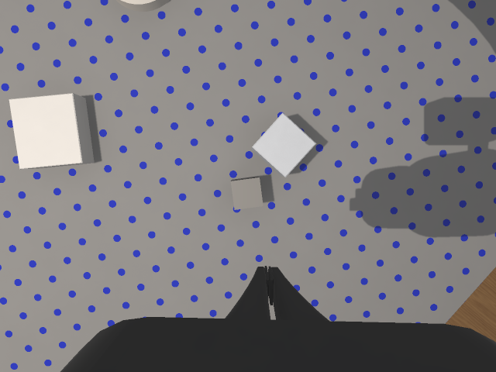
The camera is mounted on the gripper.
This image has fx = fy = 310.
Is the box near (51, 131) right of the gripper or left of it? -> Left
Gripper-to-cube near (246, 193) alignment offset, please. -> 1.4 centimetres left and 2.8 centimetres up
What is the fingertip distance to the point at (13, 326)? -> 40.4 centimetres
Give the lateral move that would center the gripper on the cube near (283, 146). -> 2.6 centimetres right
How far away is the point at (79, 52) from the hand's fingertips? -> 35.9 centimetres
